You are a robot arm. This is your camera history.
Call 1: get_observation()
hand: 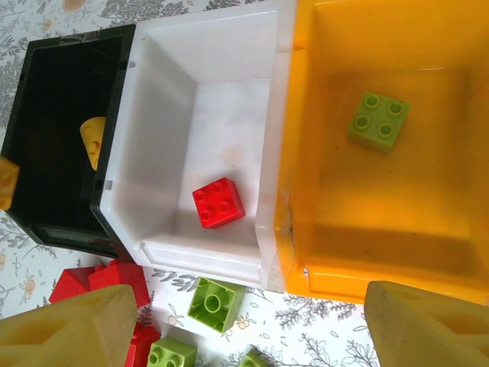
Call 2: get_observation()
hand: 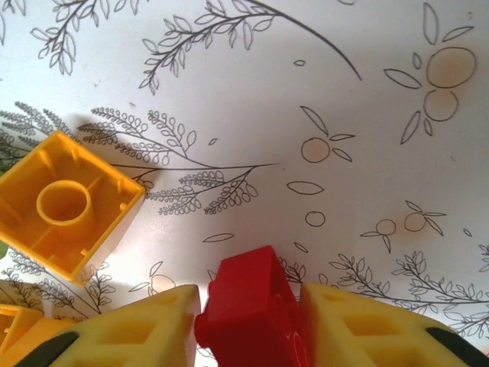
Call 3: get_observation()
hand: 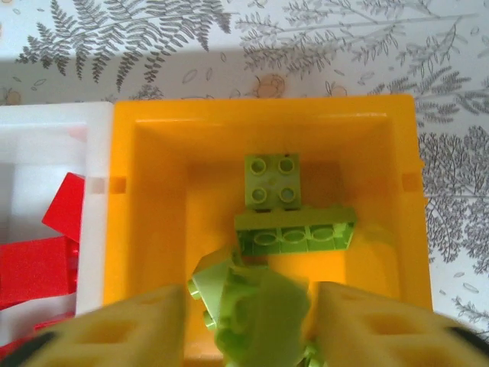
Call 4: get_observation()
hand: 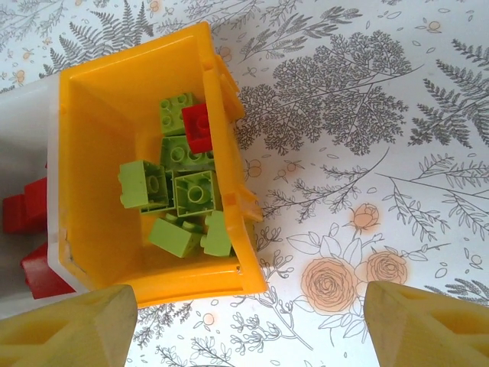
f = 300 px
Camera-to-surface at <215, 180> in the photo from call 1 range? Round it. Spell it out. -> twenty-six centimetres
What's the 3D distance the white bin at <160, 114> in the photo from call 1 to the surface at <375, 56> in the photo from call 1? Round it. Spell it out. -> seventeen centimetres
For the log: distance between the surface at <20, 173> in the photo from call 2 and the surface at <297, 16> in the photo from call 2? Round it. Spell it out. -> nine centimetres
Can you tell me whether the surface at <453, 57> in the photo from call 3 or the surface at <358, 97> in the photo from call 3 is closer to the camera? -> the surface at <358, 97> in the photo from call 3
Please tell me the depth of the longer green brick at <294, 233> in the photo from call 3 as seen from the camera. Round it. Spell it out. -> sixteen centimetres
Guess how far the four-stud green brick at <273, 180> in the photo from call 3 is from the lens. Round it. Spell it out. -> seventeen centimetres
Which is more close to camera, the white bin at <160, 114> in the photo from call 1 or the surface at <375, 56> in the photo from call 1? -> the surface at <375, 56> in the photo from call 1
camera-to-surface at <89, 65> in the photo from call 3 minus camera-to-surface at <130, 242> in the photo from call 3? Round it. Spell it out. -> ten centimetres
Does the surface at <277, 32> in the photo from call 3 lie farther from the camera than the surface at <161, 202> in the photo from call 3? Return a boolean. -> true
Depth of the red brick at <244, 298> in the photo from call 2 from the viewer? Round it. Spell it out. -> eight centimetres
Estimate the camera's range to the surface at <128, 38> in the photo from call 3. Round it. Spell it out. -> twenty-one centimetres
